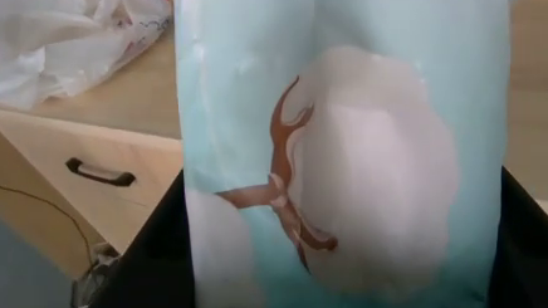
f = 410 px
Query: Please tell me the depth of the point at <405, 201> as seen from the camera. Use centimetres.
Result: about 7.4 centimetres
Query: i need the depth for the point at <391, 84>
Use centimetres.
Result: about 7.3 centimetres
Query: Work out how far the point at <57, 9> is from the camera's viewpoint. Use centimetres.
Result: about 68.9 centimetres
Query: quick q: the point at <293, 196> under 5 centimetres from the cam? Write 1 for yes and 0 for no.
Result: 0
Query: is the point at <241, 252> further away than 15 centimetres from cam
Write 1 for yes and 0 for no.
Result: 0
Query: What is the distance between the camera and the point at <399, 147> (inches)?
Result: about 2.9 inches
